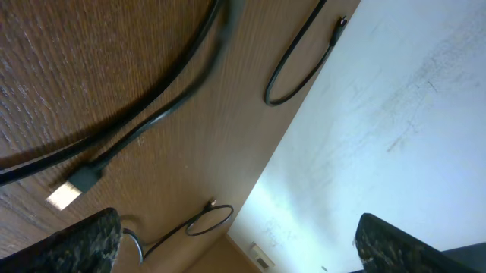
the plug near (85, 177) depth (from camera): 16.7 centimeters
